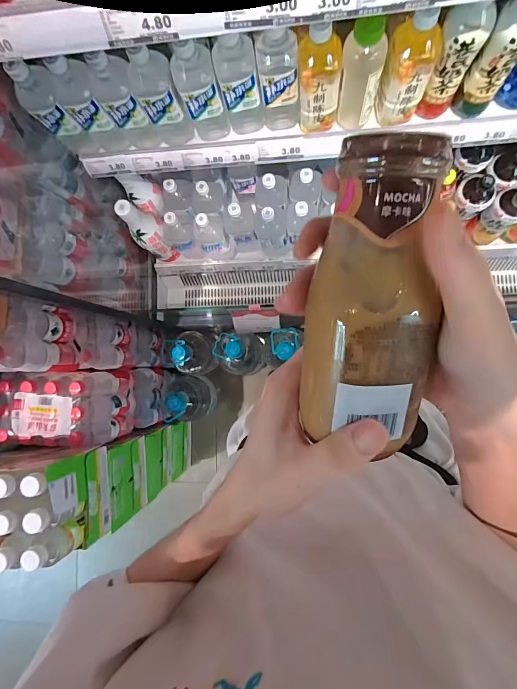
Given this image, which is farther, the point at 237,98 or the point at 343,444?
the point at 237,98

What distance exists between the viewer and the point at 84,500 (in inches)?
29.80

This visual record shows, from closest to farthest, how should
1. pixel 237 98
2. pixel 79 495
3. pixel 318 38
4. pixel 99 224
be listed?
pixel 318 38 < pixel 237 98 < pixel 79 495 < pixel 99 224

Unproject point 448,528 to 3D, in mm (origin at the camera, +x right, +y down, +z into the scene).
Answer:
(154, 149, 294)

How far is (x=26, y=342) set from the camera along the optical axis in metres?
0.727

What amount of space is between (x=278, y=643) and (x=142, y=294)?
1027mm

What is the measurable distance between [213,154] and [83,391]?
59.8cm

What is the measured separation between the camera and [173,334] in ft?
4.261

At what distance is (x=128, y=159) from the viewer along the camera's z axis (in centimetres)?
73.9

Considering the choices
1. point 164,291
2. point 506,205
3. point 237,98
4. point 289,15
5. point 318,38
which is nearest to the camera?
point 289,15

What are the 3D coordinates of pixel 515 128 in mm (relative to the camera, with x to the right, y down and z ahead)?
(456, -384, 646)

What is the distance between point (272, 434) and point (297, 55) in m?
0.596

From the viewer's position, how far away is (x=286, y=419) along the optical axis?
0.218 m

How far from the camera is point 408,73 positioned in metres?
0.536

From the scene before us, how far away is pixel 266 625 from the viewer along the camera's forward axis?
22.7 cm

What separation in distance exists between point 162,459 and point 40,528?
21.09 inches

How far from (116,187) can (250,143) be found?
430 millimetres

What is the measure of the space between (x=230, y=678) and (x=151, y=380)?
1.008 meters

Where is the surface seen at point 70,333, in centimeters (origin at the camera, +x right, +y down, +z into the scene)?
(-41.1, -2.4, 79.8)

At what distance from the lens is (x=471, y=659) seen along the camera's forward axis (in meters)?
0.196

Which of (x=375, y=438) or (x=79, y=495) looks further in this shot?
(x=79, y=495)

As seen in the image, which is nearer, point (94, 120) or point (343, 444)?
point (343, 444)

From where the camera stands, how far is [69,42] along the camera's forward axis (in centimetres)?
46.3
